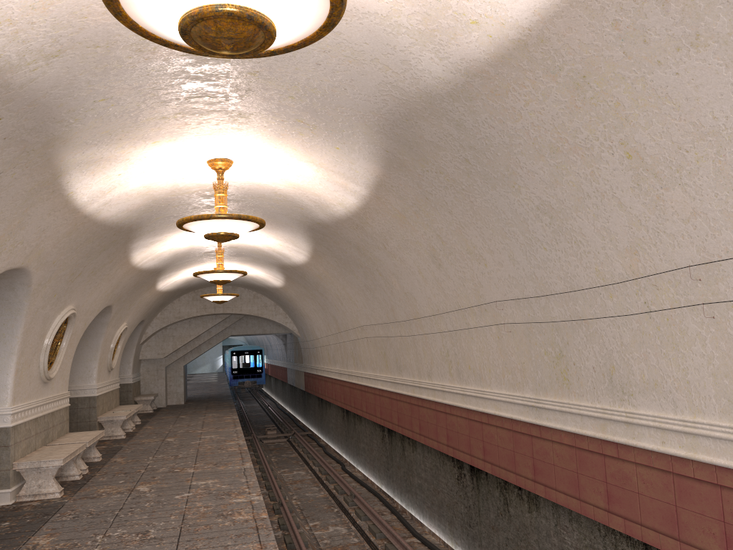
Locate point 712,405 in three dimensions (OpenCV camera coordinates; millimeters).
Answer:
(2110, 797, 3871)

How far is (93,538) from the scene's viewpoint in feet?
21.0

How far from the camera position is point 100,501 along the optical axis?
8022 mm

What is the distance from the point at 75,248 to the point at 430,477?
595 cm

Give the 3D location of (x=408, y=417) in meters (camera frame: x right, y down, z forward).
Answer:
(0.67, 2.29, 10.19)

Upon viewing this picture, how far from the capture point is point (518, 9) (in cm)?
347

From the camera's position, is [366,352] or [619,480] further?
[366,352]

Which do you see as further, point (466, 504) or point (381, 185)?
point (466, 504)

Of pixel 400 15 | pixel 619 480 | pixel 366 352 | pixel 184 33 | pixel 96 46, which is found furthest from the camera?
pixel 366 352

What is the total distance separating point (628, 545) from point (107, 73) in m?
5.30

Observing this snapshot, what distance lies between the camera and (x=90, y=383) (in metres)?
14.0

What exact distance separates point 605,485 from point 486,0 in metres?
3.71

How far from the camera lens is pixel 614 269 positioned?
4479 millimetres

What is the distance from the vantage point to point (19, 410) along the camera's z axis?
336 inches

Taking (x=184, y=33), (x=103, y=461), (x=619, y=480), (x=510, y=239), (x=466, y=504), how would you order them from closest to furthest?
(x=184, y=33) < (x=619, y=480) < (x=510, y=239) < (x=466, y=504) < (x=103, y=461)

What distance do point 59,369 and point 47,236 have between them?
434 centimetres

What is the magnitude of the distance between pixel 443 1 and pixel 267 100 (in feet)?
7.73

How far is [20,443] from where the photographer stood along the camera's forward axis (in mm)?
8610

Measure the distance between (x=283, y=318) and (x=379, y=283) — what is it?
12.2m

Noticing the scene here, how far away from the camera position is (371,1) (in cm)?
388

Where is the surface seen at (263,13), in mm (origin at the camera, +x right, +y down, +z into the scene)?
(-411, -1047, 2541)

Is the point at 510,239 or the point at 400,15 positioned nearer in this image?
the point at 400,15

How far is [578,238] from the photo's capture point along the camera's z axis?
4.70 meters
